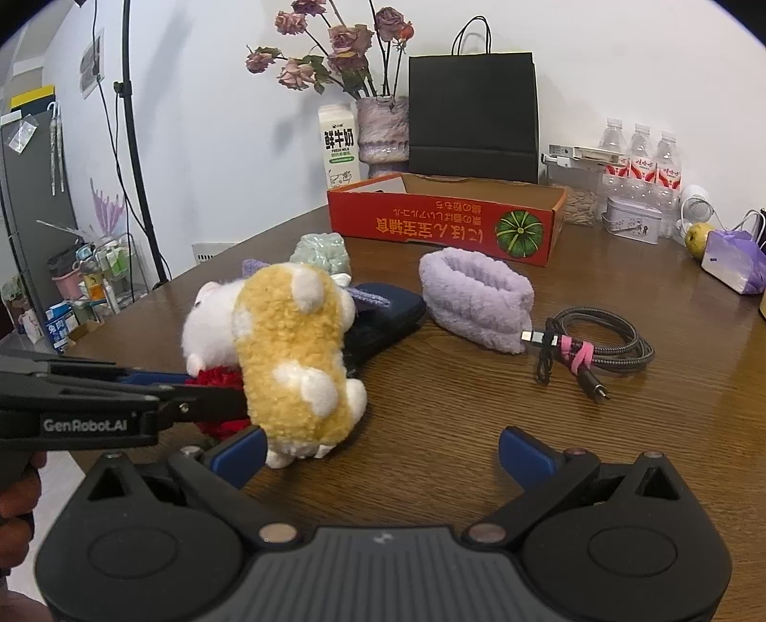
grip width for the plush toy seen at (291,320): 5.2 centimeters
the plush toy seen at (291,320) actual length: 10.1 centimeters
breadth of the purple headband seen at (474,296): 6.2 centimeters
dist the plush toy seen at (291,320) to the red cardboard box seen at (514,221): 31.7 centimeters
